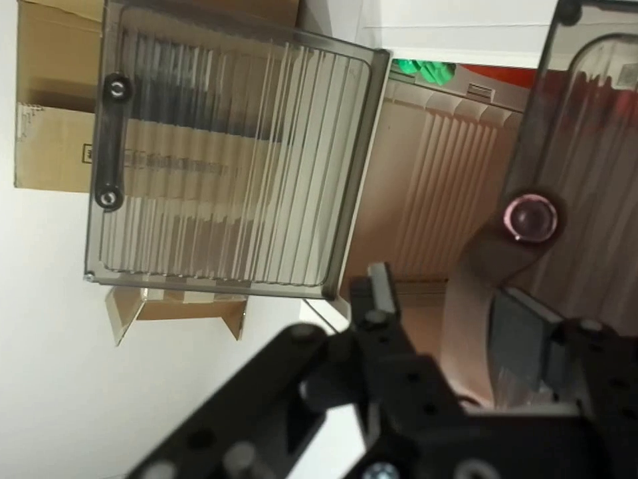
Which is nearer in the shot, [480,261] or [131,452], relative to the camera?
[480,261]

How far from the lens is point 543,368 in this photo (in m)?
0.12

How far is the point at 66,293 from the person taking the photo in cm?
135.5

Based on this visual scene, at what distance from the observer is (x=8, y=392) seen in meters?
1.41

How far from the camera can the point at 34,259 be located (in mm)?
1299

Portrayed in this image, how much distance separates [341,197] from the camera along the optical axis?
0.40 metres

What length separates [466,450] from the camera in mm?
74

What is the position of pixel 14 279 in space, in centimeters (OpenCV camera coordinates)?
(-78.7, 10.3, 130.4)

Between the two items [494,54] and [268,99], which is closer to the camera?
[494,54]

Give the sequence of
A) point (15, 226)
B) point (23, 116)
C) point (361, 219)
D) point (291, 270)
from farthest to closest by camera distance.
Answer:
1. point (15, 226)
2. point (23, 116)
3. point (361, 219)
4. point (291, 270)

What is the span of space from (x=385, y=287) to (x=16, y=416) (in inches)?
64.96

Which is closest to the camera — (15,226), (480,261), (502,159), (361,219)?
(480,261)

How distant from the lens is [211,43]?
0.33 meters

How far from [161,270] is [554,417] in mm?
330

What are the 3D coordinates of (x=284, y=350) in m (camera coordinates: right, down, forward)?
(-0.008, 0.026, 0.112)

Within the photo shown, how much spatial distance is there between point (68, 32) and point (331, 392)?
996 mm

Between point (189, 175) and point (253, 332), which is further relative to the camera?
point (253, 332)

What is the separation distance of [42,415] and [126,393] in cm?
23.0

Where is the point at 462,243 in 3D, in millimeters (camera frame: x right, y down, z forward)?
(165, 5, 550)

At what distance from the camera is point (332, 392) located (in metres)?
0.12

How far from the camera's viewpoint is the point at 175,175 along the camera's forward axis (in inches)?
14.12

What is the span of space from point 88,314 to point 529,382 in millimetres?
1455

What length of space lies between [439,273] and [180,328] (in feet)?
3.70
